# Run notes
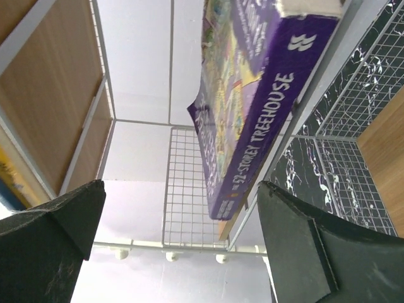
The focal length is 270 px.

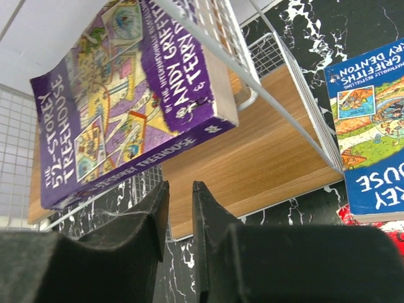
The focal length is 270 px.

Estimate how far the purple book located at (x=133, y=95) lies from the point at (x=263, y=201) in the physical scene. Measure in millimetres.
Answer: 270 millimetres
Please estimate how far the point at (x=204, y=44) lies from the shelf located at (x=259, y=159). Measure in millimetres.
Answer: 311 millimetres
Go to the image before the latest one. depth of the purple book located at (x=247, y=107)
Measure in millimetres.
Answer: 128 millimetres
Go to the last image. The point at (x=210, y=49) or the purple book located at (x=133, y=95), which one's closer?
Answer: The point at (x=210, y=49)
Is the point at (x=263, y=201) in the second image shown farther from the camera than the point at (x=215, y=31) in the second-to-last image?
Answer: Yes
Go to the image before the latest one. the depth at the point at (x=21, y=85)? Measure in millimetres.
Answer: 167 millimetres
